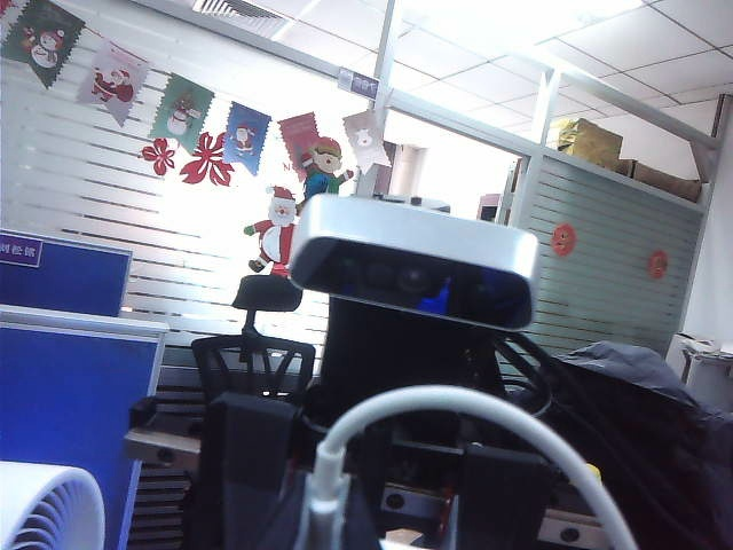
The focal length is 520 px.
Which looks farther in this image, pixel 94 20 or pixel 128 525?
pixel 94 20

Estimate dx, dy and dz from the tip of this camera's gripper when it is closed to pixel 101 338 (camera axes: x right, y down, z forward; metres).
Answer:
(-0.327, 0.038, 0.545)

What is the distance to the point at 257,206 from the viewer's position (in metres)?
1.948

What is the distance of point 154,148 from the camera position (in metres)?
1.785

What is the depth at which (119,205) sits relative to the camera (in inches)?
69.08

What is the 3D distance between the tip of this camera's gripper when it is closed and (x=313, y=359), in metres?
1.985

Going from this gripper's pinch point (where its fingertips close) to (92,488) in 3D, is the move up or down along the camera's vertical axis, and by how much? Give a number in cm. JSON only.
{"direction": "down", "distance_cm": 16.3}

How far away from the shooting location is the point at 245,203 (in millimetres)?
1931

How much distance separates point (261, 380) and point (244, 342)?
15.7 cm

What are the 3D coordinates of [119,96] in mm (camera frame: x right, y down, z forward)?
(-848, -593, 1728)

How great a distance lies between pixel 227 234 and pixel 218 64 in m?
0.600

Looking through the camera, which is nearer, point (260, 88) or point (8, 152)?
point (8, 152)

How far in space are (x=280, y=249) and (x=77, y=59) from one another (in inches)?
35.20

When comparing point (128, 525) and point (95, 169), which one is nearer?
point (128, 525)

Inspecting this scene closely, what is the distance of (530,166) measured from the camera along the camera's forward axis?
2.338 metres

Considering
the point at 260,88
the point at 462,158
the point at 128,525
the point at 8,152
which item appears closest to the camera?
the point at 128,525

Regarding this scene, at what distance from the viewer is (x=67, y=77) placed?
1.659 metres

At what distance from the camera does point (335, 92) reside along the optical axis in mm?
2054

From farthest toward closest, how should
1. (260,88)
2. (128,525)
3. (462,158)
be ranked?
(462,158) > (260,88) > (128,525)

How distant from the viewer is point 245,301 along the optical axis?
1.874m

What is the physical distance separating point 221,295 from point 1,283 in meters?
0.662

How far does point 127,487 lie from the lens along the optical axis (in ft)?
2.167

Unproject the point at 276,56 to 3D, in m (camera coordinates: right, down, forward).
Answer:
(-0.372, -0.818, 1.945)

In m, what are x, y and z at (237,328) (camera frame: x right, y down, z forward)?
(-0.524, 0.196, 1.963)

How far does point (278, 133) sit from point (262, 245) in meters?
0.428

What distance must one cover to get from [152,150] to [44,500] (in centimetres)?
156.5

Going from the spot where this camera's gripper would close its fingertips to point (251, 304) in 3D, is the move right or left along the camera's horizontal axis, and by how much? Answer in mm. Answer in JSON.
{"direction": "left", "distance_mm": 441}
